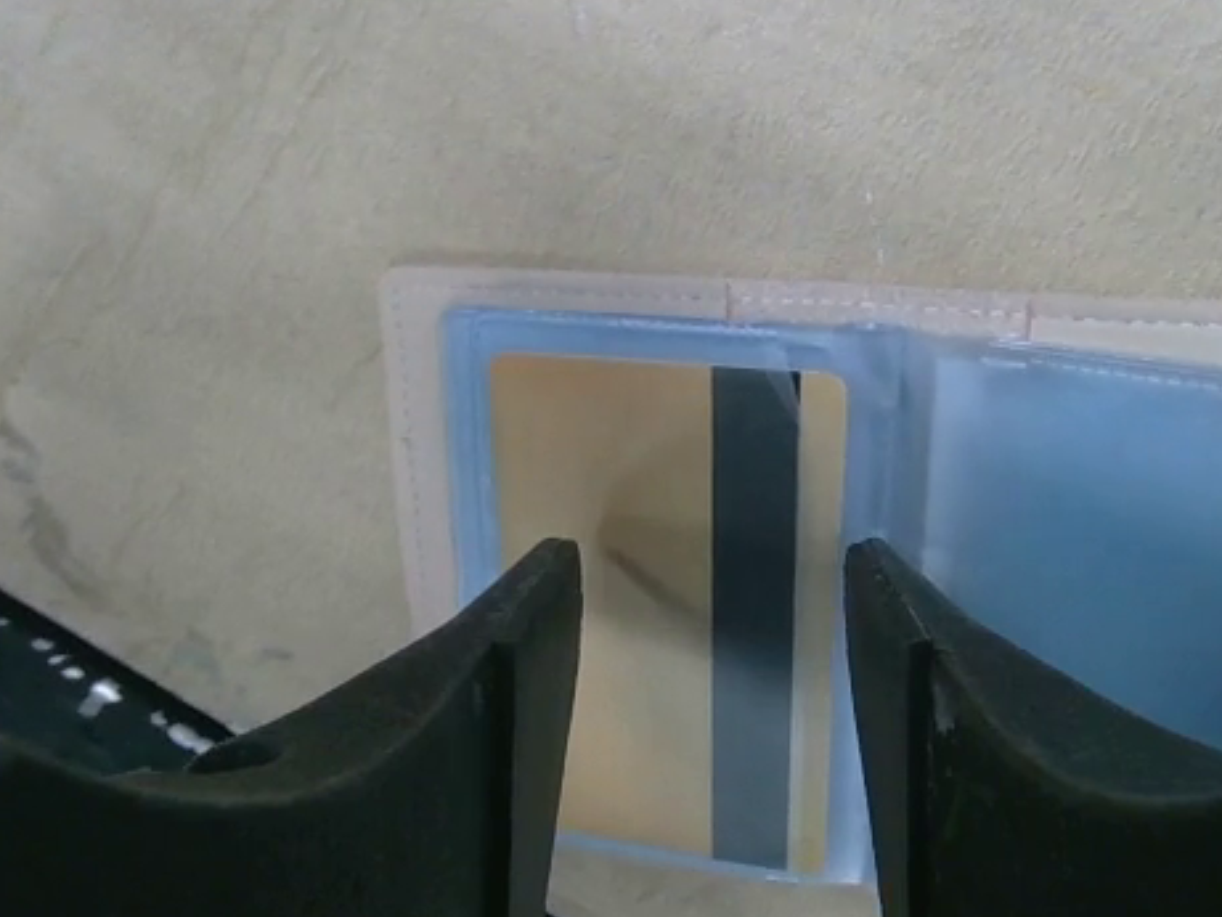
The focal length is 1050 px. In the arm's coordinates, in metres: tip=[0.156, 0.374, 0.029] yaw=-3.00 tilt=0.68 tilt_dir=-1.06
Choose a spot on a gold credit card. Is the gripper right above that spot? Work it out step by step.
Gold credit card: pixel (624, 465)
Where the gripper would land: (744, 522)
Error right in the picture ≈ -0.020 m
Error up in the picture ≈ 0.009 m
Picture right, in the arm's axes = (cos(yaw), sin(yaw)) = (cos(-3.00), sin(-3.00)) = (-0.990, -0.141)
Picture up, in the arm's axes = (-sin(yaw), cos(yaw)) = (0.141, -0.990)
Move = error right · picture right + error up · picture up = -0.020 · (-0.990, -0.141) + 0.009 · (0.141, -0.990) = (0.021, -0.006) m
Target = tip + move = (0.156, 0.374) + (0.021, -0.006) = (0.177, 0.368) m
Length of the move = √(0.021² + (-0.006)²) = 0.022 m
Lined up (within 0.02 m)? 0.022 ≥ 0.02, so no
